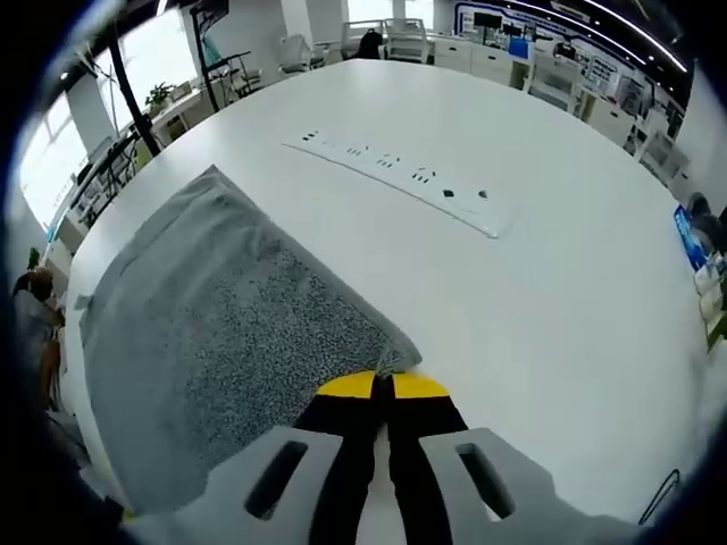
The distance from the camera to the recessed socket strip seen at (398, 176) is 21.7 cm.
The distance from the camera to the spot at pixel (210, 220) is 18.8 cm.
The distance from the camera to the towel seen at (216, 329) is 12.8 cm.
The distance from the camera to the spot at pixel (437, 276) is 15.8 cm.
The distance from the camera to the spot at pixel (318, 192) is 21.0 cm.
The distance from the camera to the spot at pixel (544, 307) is 13.9 cm.
The spot at pixel (289, 150) has a depth from the camera of 26.2 cm.
